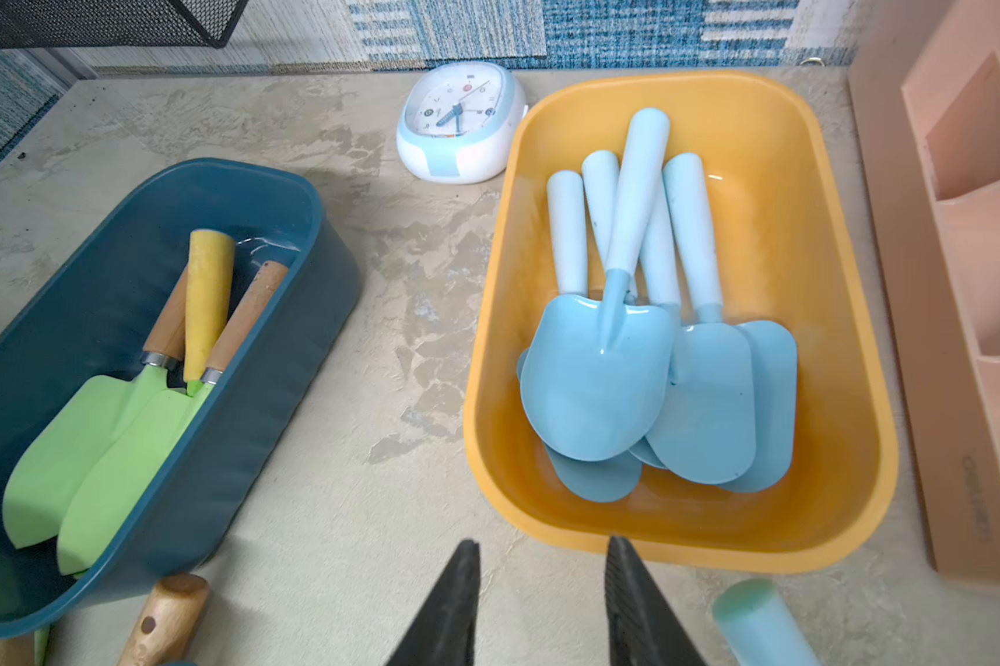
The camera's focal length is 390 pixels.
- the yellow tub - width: 16.6 centimeters
